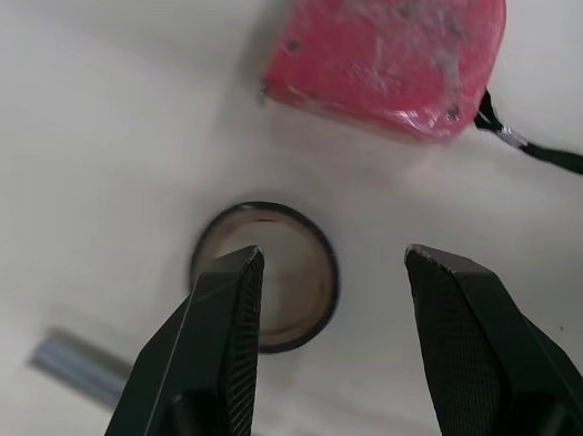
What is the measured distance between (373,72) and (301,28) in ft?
0.07

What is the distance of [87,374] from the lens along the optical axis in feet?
0.41

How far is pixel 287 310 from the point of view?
12.1cm

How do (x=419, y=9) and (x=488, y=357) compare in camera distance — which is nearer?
(x=488, y=357)

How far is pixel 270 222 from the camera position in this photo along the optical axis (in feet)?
0.41

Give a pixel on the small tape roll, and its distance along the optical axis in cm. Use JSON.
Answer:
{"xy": [264, 212], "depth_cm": 12.6}

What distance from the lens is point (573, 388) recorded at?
62 mm

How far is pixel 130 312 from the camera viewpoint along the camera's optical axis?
12.7cm

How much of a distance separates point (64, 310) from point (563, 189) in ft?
0.49

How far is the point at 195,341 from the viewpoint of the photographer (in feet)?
0.22

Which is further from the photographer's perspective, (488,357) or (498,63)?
(498,63)

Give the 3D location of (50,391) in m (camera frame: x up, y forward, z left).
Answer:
(-0.051, 0.127, 0.071)

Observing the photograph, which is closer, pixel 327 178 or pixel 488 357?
pixel 488 357

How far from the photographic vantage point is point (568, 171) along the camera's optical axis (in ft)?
0.40

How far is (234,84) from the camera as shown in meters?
0.13

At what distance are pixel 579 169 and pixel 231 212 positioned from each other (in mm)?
101

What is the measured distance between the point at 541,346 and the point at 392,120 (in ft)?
0.23

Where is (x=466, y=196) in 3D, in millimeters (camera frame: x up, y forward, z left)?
(6, 123, -50)
